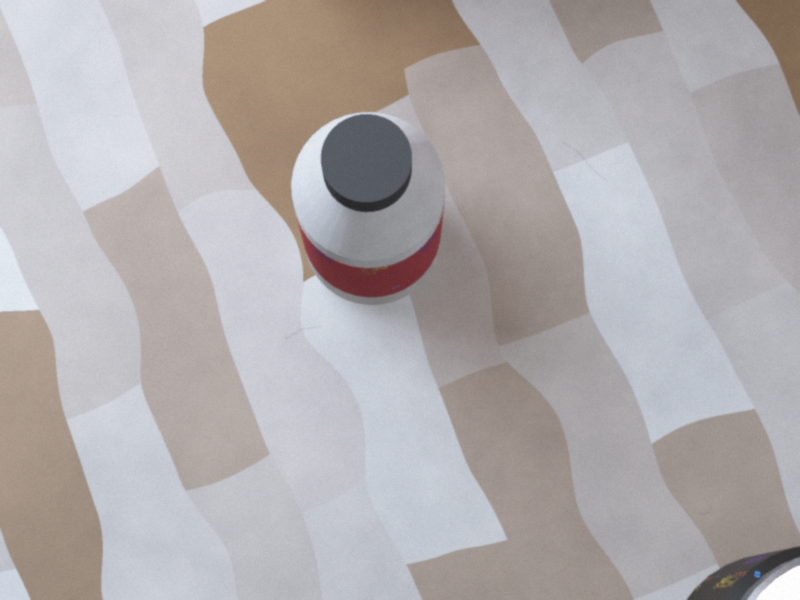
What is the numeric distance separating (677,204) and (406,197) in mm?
145

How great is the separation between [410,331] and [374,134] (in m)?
0.12

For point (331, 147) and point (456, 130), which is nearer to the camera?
point (331, 147)

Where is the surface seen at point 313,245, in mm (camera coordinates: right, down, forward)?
(-30, -19, 568)

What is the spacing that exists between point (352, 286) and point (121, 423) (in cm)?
10.6

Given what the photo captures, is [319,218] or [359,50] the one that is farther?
[359,50]

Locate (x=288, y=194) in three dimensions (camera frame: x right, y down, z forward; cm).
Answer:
(-4.4, -4.2, 63.8)

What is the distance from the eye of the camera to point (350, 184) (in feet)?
1.72

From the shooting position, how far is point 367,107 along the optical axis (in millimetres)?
646

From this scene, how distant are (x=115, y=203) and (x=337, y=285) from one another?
0.10m

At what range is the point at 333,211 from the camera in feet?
1.78

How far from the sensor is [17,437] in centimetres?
61.9

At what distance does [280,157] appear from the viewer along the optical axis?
2.105ft

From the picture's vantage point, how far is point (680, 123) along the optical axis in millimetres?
644

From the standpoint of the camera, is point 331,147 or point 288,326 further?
point 288,326

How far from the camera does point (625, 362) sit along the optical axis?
0.62m

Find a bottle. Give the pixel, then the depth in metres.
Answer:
(369, 206), 0.528 metres

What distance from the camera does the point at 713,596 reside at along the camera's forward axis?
549 mm
